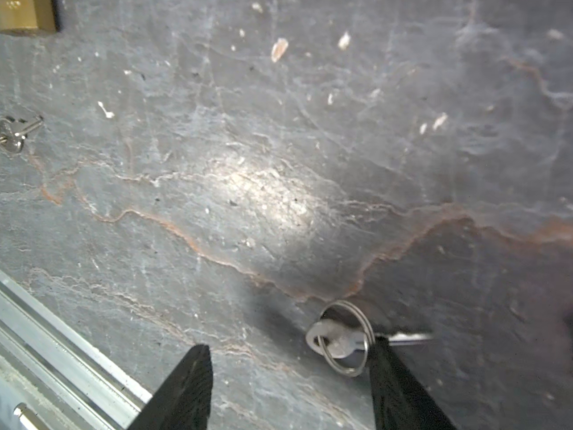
### Please determine whether the point at (422, 155) is closer to the camera than the ringed key at (338, 339). Return a boolean.
True

### Which is farther out, the point at (139, 112) or the point at (527, 190)? Reply in plain English.
The point at (139, 112) is deeper.

### Tell me the distance from the camera to the point at (566, 139). Reply in plain English.
That's 6.7 centimetres.

### Estimate the distance between the camera and the point at (193, 317). Reply in plain English.
12.8 centimetres.

### Give me the direct distance from the ringed key at (338, 339) to the point at (566, 139). Reply in plain English.
Close to 8.2 centimetres.

